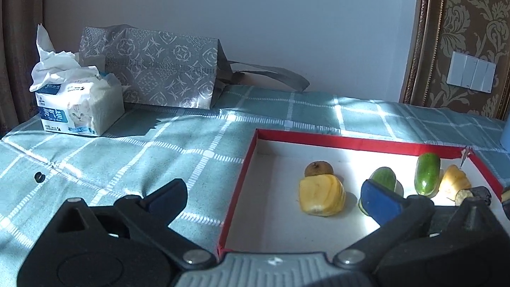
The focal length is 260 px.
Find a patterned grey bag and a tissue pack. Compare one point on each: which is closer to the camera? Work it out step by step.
Patterned grey bag: at (166, 68), depth ≈ 41.7 cm
Tissue pack: at (83, 107), depth ≈ 29.5 cm
Comparison: 29.5 < 41.7
Answer: tissue pack
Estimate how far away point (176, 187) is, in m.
0.117
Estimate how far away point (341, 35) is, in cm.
64.7
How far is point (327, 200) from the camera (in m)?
0.228
